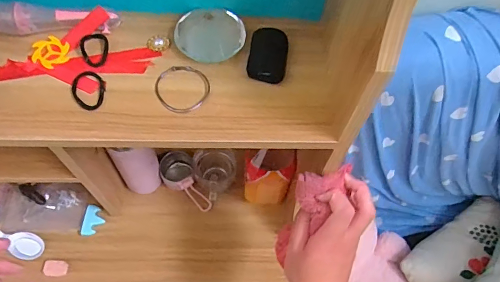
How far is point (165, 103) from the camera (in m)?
0.407
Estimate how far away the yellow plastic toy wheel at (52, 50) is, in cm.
42.0
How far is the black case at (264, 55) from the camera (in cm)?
42.1
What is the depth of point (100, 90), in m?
0.401
